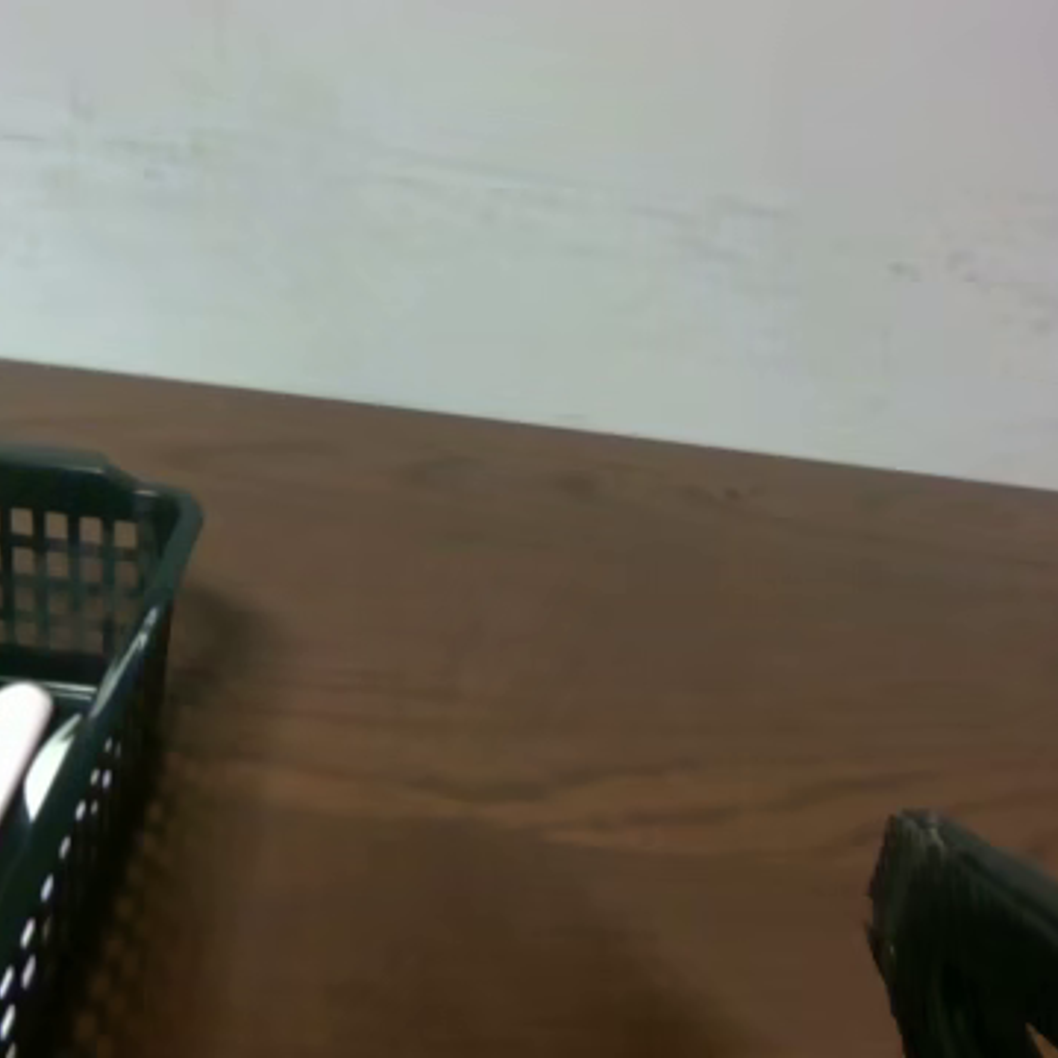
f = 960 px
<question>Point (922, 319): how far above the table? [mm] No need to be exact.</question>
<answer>102 millimeters</answer>
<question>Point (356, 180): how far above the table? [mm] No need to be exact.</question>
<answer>141 millimeters</answer>
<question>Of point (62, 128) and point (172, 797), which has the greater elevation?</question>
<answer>point (62, 128)</answer>
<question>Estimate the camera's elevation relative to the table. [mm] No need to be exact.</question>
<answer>249 millimeters</answer>
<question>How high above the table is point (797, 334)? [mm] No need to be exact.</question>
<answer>83 millimeters</answer>
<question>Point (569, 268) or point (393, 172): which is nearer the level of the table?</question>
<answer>point (569, 268)</answer>
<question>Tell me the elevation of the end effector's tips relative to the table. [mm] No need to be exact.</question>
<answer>172 millimeters</answer>
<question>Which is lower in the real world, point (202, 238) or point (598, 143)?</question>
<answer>point (202, 238)</answer>
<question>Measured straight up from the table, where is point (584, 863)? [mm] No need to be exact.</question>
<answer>0 millimeters</answer>
